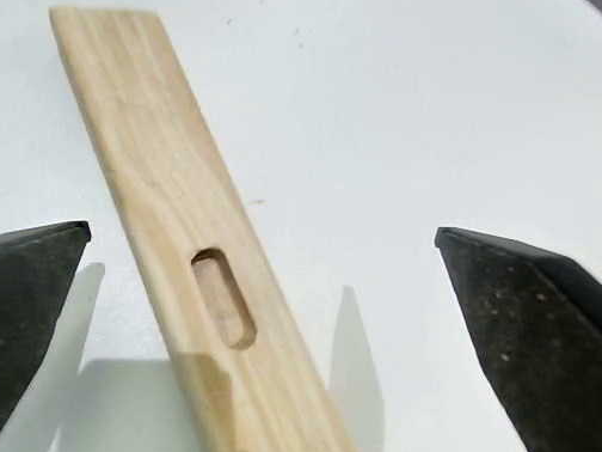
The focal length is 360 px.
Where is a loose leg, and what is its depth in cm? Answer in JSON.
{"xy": [183, 225], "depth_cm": 11.5}
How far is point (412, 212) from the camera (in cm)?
15.8
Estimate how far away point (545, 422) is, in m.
0.06
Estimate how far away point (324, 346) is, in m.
0.13
